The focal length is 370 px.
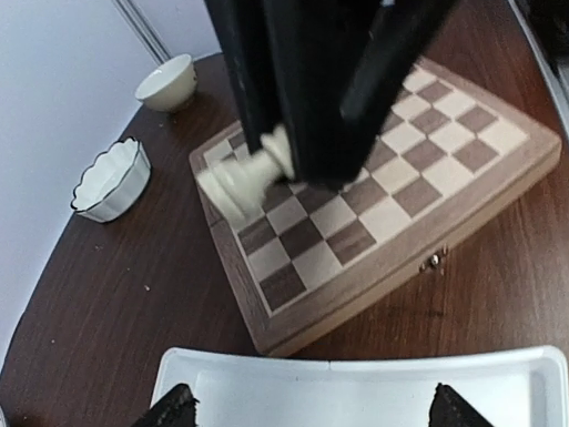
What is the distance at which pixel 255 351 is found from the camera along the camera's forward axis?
0.280 meters

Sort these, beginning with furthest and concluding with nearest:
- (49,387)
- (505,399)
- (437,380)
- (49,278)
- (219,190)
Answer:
(49,278) → (49,387) → (437,380) → (505,399) → (219,190)

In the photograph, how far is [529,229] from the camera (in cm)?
23.4

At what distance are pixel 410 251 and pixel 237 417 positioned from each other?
17.5 centimetres

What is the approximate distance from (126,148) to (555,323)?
57.3cm

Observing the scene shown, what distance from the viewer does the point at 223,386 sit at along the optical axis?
267 millimetres

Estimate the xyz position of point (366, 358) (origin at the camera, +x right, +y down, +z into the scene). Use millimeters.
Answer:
(55, 100, 238)

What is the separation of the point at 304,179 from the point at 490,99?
29.4 cm

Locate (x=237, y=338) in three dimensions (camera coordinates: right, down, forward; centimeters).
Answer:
(-3.9, 10.3, 29.3)

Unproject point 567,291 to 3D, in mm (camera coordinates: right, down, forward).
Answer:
(188, 53, 196)

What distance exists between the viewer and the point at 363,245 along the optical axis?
0.869ft

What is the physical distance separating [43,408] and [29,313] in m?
0.186

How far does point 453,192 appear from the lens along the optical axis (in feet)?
0.842

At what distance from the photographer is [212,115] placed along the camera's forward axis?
54.2cm

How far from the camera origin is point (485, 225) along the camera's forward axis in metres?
0.254

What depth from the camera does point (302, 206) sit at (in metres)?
0.314

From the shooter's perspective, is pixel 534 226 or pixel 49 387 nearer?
pixel 534 226

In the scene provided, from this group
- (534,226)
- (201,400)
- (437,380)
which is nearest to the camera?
(437,380)

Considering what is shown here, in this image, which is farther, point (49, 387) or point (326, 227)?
point (49, 387)

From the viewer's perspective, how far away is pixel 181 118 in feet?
1.939

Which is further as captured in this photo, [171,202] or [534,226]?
[171,202]

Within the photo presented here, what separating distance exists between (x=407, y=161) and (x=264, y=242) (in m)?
0.136

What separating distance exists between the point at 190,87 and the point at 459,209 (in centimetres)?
48.4
